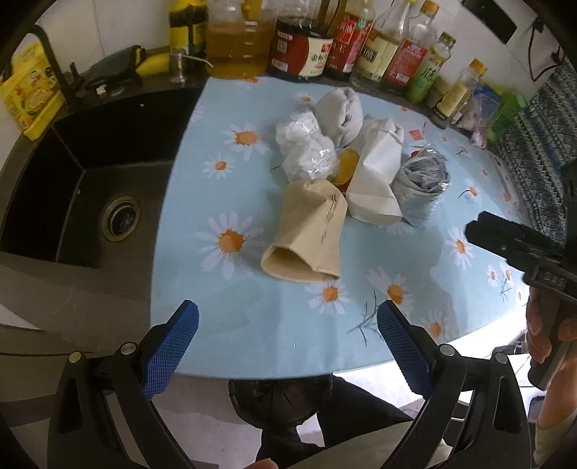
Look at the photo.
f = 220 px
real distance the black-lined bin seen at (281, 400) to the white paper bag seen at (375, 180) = 59 cm
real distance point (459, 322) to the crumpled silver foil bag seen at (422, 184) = 19 cm
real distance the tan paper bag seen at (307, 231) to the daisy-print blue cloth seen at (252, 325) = 9 cm
